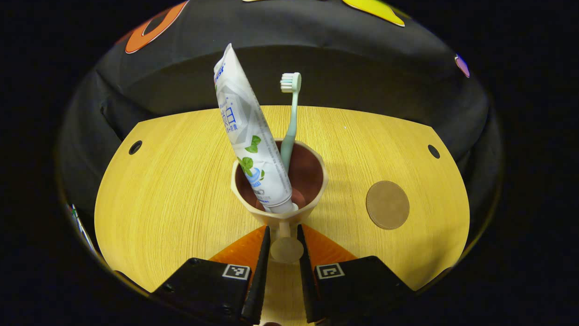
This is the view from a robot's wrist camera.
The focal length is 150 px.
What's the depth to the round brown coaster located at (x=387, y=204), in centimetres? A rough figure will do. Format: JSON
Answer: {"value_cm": 18}
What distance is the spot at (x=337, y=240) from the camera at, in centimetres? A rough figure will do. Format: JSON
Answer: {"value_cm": 15}
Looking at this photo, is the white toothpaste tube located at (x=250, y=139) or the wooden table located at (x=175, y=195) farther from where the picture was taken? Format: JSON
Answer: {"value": "wooden table"}
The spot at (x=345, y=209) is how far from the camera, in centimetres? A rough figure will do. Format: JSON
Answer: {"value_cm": 18}
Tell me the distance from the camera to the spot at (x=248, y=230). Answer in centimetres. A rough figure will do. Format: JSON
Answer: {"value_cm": 16}
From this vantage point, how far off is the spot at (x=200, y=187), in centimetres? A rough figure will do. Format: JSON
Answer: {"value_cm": 19}
